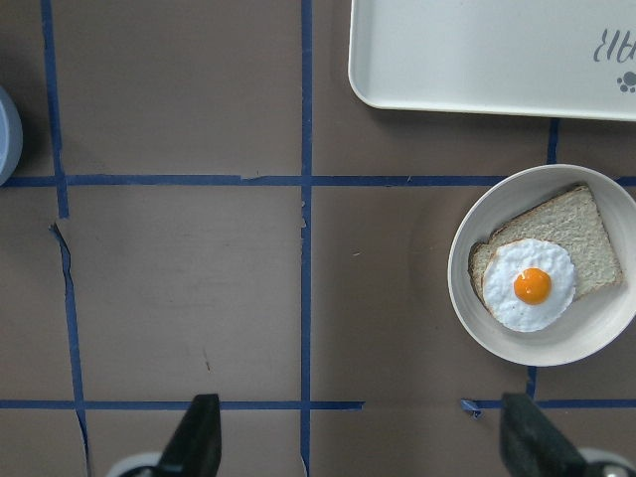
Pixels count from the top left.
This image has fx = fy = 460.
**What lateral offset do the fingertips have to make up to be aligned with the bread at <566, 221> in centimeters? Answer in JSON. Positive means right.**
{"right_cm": 22.3}

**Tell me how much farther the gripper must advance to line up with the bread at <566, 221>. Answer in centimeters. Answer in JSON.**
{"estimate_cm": 29.2}

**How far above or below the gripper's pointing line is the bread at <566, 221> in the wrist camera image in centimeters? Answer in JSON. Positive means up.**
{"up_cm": 4.4}

